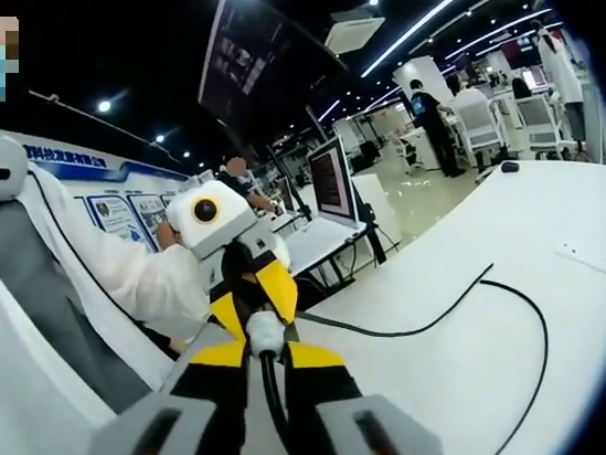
Measured across, the gland comes to 2.1 centimetres.
